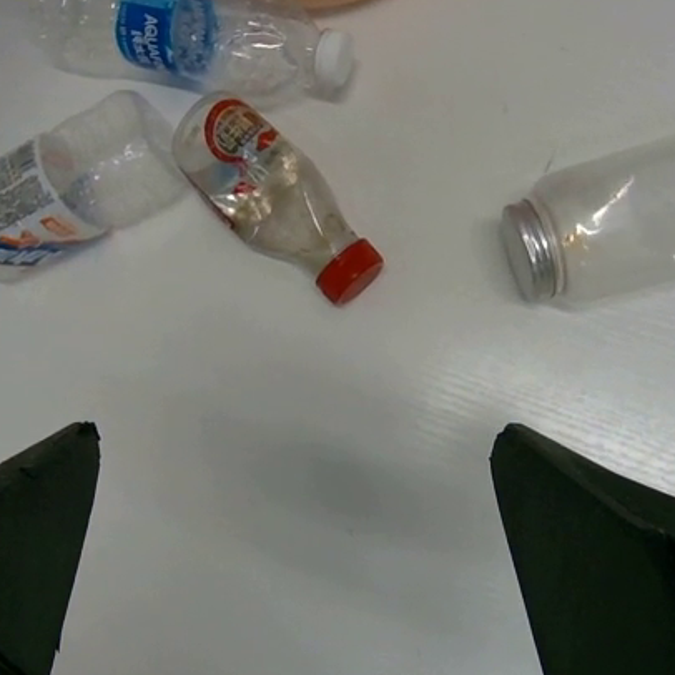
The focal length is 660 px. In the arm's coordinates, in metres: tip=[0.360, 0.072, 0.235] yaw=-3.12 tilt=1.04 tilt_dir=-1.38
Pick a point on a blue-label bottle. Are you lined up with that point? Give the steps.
Blue-label bottle: at (180, 34)
Spot straight below the gripper: (413, 442)
Offset right in the picture ≈ -0.131 m
Offset up in the picture ≈ 0.254 m
Picture right, in the arm's axes = (cos(yaw), sin(yaw)) = (cos(-3.12), sin(-3.12)) = (-1.000, -0.022)
Picture up, in the arm's axes = (-sin(yaw), cos(yaw)) = (0.022, -1.000)
Move = offset right × picture right + offset up × picture up = -0.131 × (-1.000, -0.022) + 0.254 × (0.022, -1.000) = (0.137, -0.251) m
Goal = tip + move = (0.360, 0.072) + (0.137, -0.251) = (0.497, -0.179) m
Length of the move = √(0.137² + (-0.251)²) = 0.286 m
Lined up (within 0.02 m)? 0.286 ≥ 0.02, so no
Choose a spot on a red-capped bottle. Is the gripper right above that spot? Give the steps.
Red-capped bottle: at (270, 203)
Spot straight below the gripper: (413, 442)
Offset right in the picture ≈ -0.076 m
Offset up in the picture ≈ 0.142 m
Picture right, in the arm's axes = (cos(yaw), sin(yaw)) = (cos(-3.12), sin(-3.12)) = (-1.000, -0.022)
Picture up, in the arm's axes = (-sin(yaw), cos(yaw)) = (0.022, -1.000)
Move = offset right × picture right + offset up × picture up = -0.076 × (-1.000, -0.022) + 0.142 × (0.022, -1.000) = (0.079, -0.140) m
Goal = tip + move = (0.360, 0.072) + (0.079, -0.140) = (0.439, -0.068) m
Length of the move = √(0.079² + (-0.140)²) = 0.161 m
Lined up (within 0.02 m)? 0.161 ≥ 0.02, so no
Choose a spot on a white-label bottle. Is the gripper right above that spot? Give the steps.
White-label bottle: at (47, 185)
Spot straight below the gripper: (413, 442)
Offset right in the picture ≈ -0.210 m
Offset up in the picture ≈ 0.158 m
Picture right, in the arm's axes = (cos(yaw), sin(yaw)) = (cos(-3.12), sin(-3.12)) = (-1.000, -0.022)
Picture up, in the arm's axes = (-sin(yaw), cos(yaw)) = (0.022, -1.000)
Move = offset right × picture right + offset up × picture up = -0.210 × (-1.000, -0.022) + 0.158 × (0.022, -1.000) = (0.213, -0.153) m
Goal = tip + move = (0.360, 0.072) + (0.213, -0.153) = (0.573, -0.081) m
Length of the move = √(0.213² + (-0.153)²) = 0.262 m
Lined up (within 0.02 m)? 0.262 ≥ 0.02, so no
